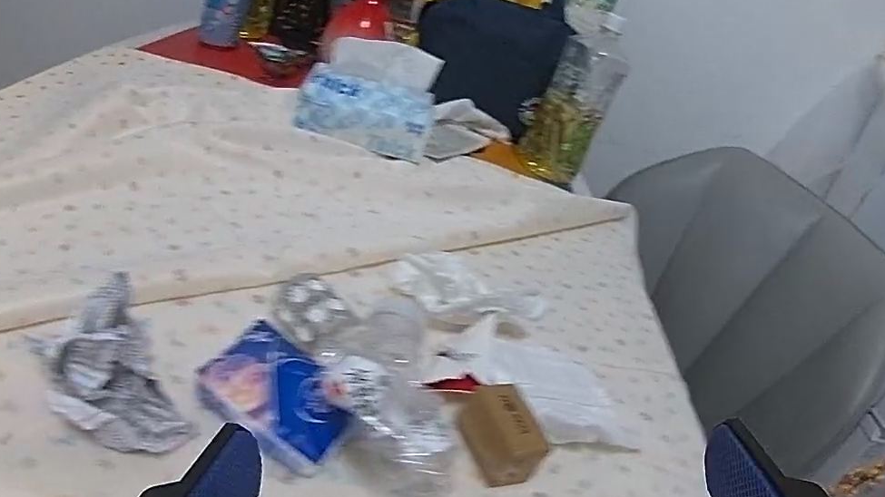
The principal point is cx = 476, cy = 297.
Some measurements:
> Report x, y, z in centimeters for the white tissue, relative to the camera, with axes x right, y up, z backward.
(-1.6, -0.9, -35.9)
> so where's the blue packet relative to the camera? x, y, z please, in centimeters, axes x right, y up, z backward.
(-9.6, -5.7, -24.2)
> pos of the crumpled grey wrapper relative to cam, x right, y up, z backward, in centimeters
(-14.6, -3.8, -18.3)
